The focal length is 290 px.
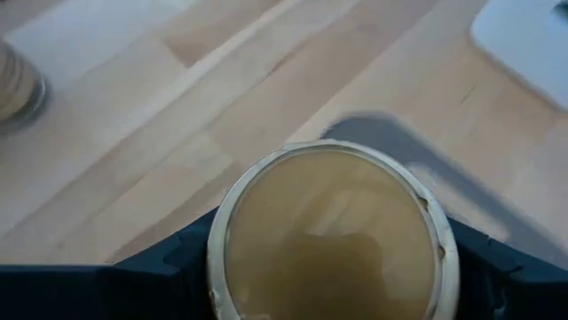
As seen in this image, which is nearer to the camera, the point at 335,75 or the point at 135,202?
the point at 135,202

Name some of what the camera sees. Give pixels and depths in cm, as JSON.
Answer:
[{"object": "round tan-topped spice jar", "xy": [333, 235], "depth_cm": 8.4}]

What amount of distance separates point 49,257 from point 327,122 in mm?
203

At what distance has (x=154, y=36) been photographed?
0.741 feet

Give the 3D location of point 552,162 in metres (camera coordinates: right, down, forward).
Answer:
(0.210, -0.001, 0.224)

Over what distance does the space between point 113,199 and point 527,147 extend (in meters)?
0.311

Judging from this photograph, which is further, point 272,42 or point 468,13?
point 468,13

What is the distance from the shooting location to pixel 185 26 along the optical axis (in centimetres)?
23.1

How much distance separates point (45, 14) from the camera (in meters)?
0.223

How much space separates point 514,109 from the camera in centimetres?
23.5

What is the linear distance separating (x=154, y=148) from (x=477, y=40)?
28.1 centimetres

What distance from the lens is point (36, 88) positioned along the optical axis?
0.655ft

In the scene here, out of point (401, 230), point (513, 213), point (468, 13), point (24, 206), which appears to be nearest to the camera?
point (401, 230)

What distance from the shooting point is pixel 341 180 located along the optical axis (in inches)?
3.35

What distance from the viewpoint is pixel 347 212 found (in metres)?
0.084

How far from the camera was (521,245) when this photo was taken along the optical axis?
20.3 centimetres

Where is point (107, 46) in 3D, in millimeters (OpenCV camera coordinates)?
(-138, -90, 220)

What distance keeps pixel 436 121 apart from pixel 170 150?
20.2 cm
